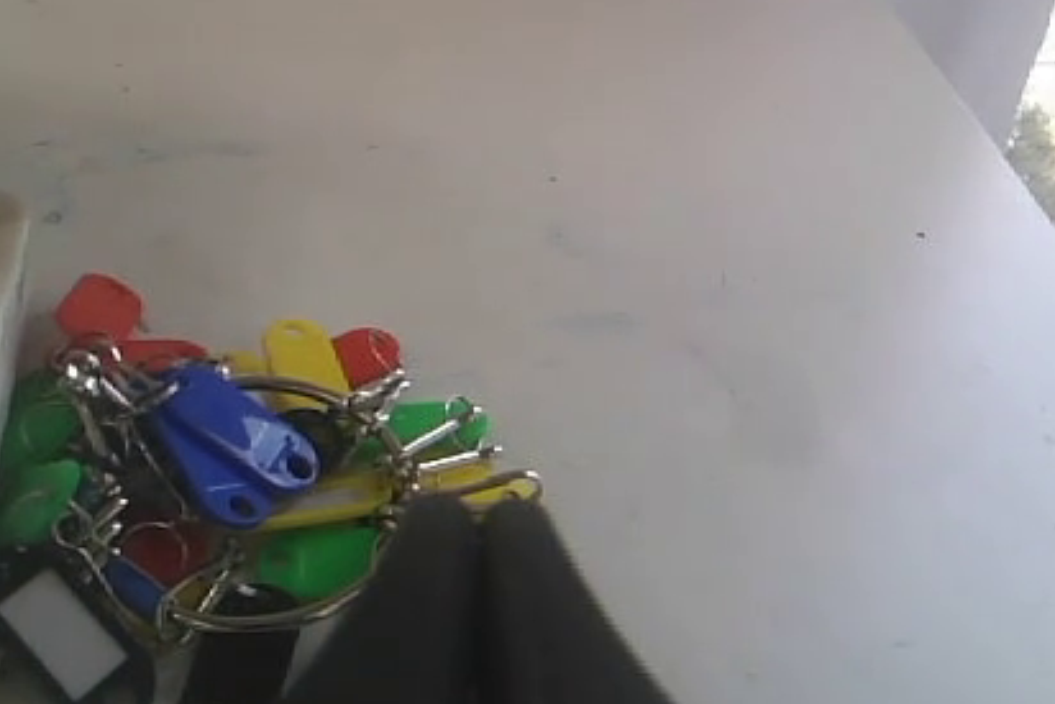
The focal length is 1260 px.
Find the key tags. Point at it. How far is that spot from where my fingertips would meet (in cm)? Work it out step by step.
Where the fingertips would meet: at (472, 589), depth ≈ 12.0 cm
Key tags: at (213, 464), depth ≈ 33.4 cm
Ahead = object depth - fingertip depth = 33.4 - 12.0 = 21.4 cm
Right of the fingertips ≈ -6.9 cm
Down from the fingertips ≈ 2.4 cm
Straight-line distance = √(ahead² + right² + down²) = √(21.4² + (-6.9)² + 2.4²) = 22.6 cm
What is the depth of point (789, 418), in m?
0.398
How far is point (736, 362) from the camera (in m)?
0.418
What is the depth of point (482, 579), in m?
0.098
